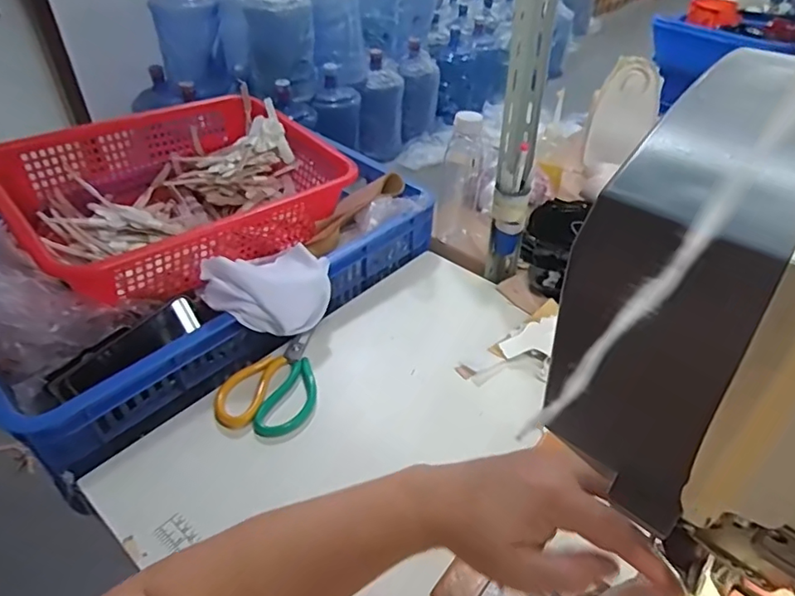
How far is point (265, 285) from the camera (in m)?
0.62
